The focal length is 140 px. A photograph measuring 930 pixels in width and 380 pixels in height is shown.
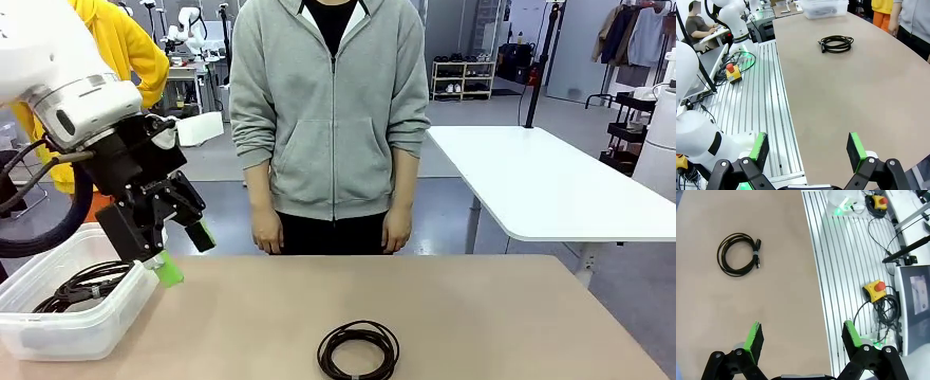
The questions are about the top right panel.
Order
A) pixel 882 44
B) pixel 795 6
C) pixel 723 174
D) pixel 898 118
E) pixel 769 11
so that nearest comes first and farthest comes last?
pixel 723 174, pixel 898 118, pixel 882 44, pixel 795 6, pixel 769 11

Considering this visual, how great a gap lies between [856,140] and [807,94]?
11.14 inches

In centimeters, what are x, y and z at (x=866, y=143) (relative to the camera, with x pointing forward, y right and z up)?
(27.7, 13.5, -9.7)

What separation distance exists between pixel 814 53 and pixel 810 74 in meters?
0.136

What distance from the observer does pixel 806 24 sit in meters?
0.807

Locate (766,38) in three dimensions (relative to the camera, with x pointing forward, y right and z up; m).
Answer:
(2.076, -0.592, 0.951)

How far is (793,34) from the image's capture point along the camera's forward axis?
2.372ft

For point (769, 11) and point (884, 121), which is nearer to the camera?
point (884, 121)

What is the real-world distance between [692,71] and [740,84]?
524 mm

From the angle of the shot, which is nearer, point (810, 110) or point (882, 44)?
point (810, 110)

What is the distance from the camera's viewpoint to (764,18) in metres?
1.752

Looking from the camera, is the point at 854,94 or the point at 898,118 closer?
the point at 898,118

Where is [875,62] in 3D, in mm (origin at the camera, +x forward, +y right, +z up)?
(463, 259, 129)

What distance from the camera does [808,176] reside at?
0.819 ft

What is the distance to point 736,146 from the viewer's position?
377 millimetres

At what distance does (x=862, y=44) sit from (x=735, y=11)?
0.726 m

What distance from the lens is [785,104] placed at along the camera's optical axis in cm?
58.4

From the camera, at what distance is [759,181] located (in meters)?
0.078

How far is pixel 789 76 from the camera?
18.34 inches

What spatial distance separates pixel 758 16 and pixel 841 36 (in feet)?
5.493

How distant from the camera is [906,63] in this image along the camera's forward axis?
1.463ft

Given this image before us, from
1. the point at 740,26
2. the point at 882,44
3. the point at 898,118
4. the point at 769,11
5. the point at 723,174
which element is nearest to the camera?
the point at 723,174

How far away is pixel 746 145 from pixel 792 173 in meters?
0.187
